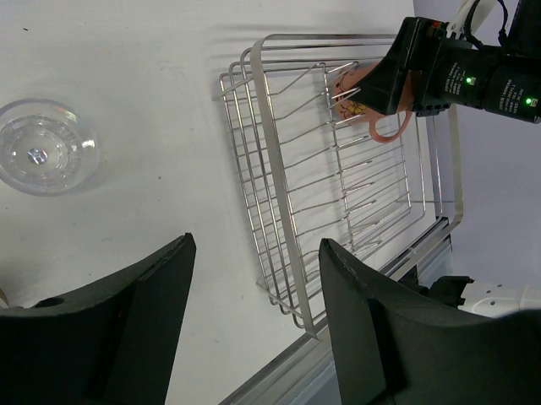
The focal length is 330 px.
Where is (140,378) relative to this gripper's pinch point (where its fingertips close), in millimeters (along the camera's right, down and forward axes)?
(-30, 31, -58)

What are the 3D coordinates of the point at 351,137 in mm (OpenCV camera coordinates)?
(133, -110, 536)

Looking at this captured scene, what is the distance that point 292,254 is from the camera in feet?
1.083

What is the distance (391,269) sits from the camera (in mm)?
634

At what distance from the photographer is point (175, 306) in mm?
122

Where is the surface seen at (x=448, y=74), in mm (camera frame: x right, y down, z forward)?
(184, -134, 337)

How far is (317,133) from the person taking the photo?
1.595 ft

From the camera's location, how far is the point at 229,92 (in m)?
0.384

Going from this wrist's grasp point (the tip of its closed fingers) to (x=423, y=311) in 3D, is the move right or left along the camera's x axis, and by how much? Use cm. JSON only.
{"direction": "right", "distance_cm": 3.9}

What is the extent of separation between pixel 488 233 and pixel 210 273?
674mm

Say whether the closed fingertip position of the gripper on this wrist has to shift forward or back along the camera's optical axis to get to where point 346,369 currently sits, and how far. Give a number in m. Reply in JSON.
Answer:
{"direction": "back", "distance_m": 0.050}

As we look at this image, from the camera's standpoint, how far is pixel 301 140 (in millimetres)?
465

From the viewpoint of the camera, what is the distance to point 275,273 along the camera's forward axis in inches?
17.63

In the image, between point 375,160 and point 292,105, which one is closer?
point 292,105

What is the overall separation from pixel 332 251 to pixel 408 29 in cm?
31.4

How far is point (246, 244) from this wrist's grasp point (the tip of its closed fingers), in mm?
266

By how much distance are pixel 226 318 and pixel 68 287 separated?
17.9 cm

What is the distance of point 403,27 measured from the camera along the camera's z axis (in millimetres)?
342

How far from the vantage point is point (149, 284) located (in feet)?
0.315

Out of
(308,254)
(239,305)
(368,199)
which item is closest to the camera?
(239,305)

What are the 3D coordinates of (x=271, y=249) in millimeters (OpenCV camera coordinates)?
(3, 59, 436)

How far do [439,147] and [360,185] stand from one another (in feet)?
1.030

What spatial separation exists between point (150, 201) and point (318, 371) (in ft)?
1.229

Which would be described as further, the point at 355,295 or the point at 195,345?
the point at 195,345

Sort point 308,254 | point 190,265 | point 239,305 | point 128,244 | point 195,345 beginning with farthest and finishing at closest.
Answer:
point 308,254 → point 239,305 → point 195,345 → point 128,244 → point 190,265

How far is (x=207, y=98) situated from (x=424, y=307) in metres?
0.341

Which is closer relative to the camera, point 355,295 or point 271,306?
point 355,295
